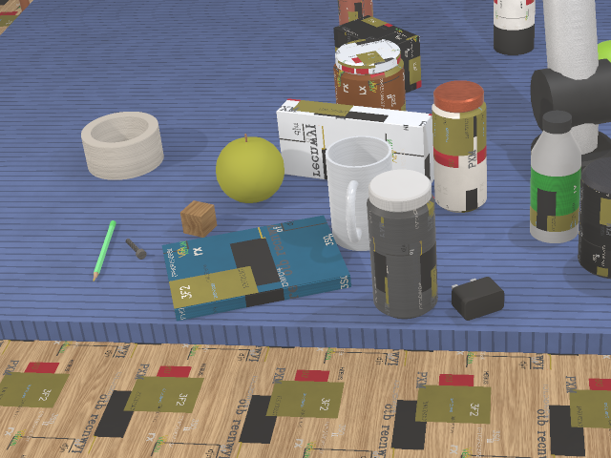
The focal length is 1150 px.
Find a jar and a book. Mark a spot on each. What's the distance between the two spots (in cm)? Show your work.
Jar: at (402, 243), depth ≈ 112.5 cm
Book: at (254, 267), depth ≈ 125.8 cm
Offset in the image plane ≈ 15.3 cm
Depth offset = 125.8 - 112.5 = 13.3 cm
Straight-line distance = √(offset in the image plane² + depth offset²) = √(15.3² + 13.3²) = 20.3 cm
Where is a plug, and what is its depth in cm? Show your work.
Location: (477, 298)
Edge pixels: (453, 305), (501, 290)
Size in the image = √((501 - 453)² + (305 - 290)²) = 50 px
Actual size ≈ 5.1 cm
Distance = focal length × actual size / size in the image = 1150 × 5.1 / 50 = 117.3 cm
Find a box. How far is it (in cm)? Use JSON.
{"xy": [341, 121], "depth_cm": 138.4}
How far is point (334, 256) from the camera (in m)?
1.263
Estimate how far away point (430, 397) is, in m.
2.453
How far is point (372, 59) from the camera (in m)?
1.417
